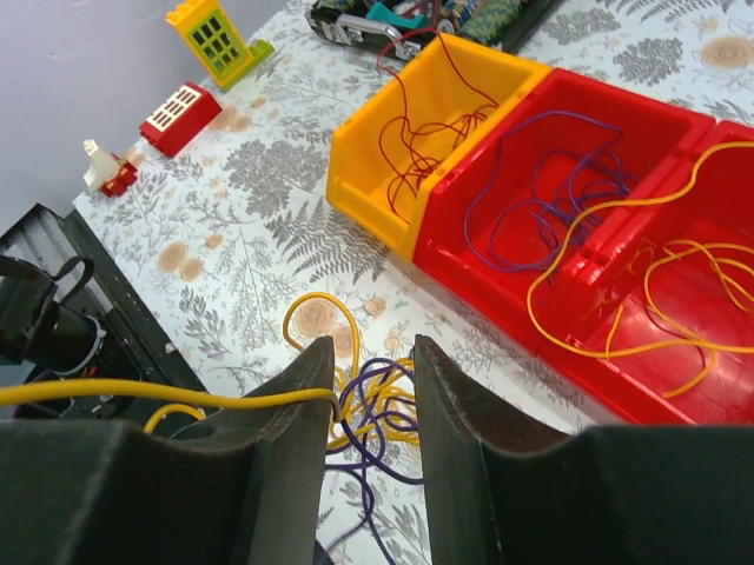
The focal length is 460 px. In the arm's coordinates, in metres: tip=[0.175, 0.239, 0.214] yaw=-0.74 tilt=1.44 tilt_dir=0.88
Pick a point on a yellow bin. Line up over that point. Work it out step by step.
Yellow bin: at (359, 177)
Spot straight below the gripper: (479, 464)
Error right in the image ~ -0.074 m
Error up in the image ~ 0.248 m
Image right, in the arm's axes = (cos(yaw), sin(yaw)) = (cos(-0.74), sin(-0.74)) = (0.738, -0.674)
Image up, in the arm's axes = (-sin(yaw), cos(yaw)) = (0.674, 0.738)
Move = error right * image right + error up * image up = -0.074 * (0.738, -0.674) + 0.248 * (0.674, 0.738) = (0.113, 0.233) m
Target = tip + move = (0.175, 0.239) + (0.113, 0.233) = (0.288, 0.472) m
Length of the move = sqrt(0.113**2 + 0.233**2) = 0.259 m
Lined up already (within 0.02 m)? 0.259 >= 0.02, so no
